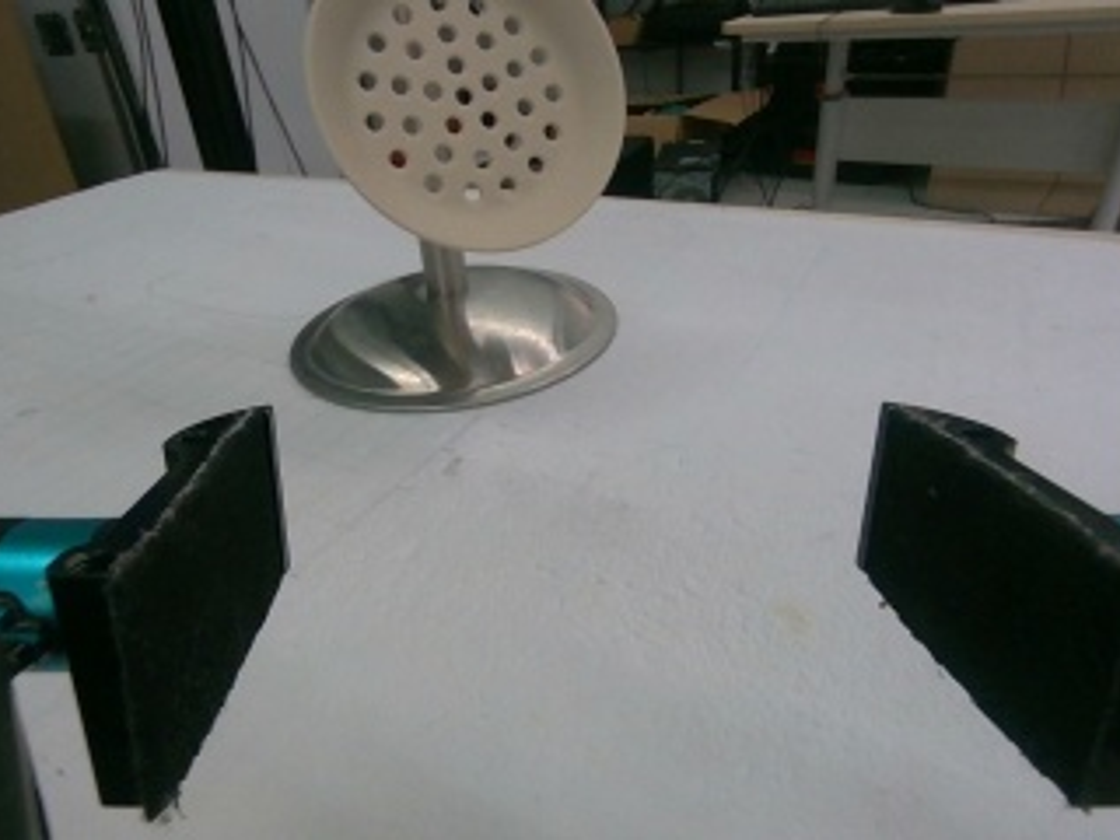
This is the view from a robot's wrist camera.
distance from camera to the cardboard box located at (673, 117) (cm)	249.7
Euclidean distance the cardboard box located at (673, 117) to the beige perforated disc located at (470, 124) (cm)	247.7
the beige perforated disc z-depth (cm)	26.5
